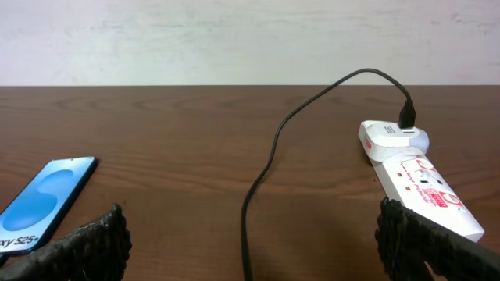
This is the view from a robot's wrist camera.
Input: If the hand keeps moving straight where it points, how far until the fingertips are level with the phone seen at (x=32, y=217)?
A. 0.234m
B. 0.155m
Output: B.
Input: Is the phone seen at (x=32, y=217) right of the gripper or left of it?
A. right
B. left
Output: B.
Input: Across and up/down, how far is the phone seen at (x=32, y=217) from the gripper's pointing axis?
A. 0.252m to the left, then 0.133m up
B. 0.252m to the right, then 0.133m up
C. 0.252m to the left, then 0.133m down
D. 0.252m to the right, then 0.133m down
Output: C.
